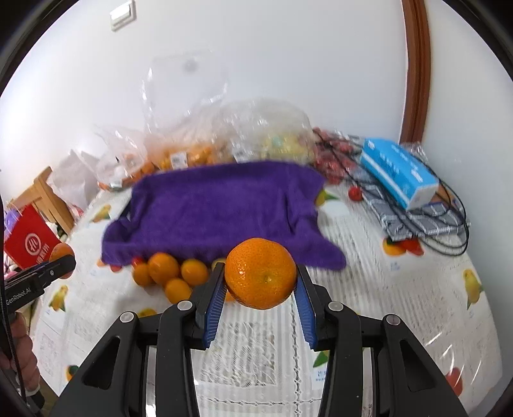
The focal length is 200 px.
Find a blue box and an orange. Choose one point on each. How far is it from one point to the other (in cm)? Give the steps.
Blue box: at (407, 178), depth ~ 25.4 cm
Orange: at (260, 275), depth ~ 9.5 cm
Gap across the image ~ 25.8 cm
Depth gap = 25.4 - 9.5 = 15.9 cm
Total distance = sqrt(gap across the image**2 + depth gap**2) = sqrt(25.8**2 + 15.9**2) = 30.3 cm
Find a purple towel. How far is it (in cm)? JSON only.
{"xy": [198, 213], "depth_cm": 33.2}
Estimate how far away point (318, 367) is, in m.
0.152
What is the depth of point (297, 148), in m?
0.340
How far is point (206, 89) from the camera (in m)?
0.301
